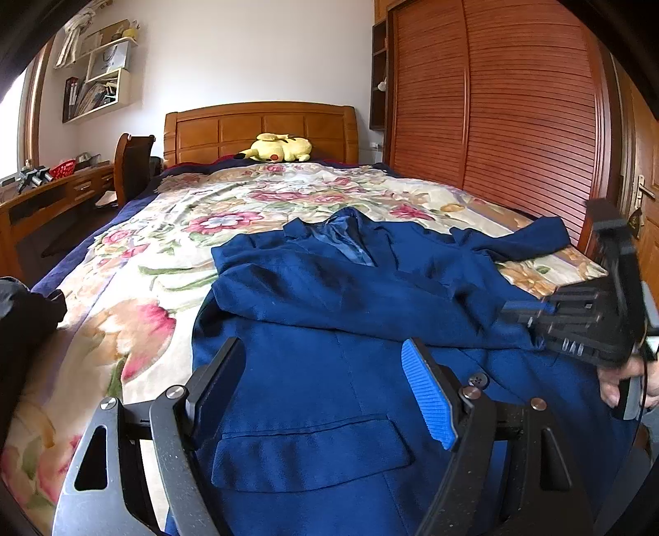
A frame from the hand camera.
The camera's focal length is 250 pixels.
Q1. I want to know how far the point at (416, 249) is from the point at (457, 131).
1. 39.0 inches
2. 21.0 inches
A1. 1

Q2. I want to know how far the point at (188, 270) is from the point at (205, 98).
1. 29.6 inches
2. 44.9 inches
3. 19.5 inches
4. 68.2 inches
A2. 4

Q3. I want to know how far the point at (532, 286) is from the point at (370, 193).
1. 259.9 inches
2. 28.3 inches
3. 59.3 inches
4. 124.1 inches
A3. 2

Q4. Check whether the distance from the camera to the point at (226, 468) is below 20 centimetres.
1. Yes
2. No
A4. 1

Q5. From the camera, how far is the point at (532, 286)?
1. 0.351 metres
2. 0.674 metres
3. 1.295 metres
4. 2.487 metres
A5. 1

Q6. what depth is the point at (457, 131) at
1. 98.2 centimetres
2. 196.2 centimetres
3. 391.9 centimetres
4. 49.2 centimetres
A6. 1

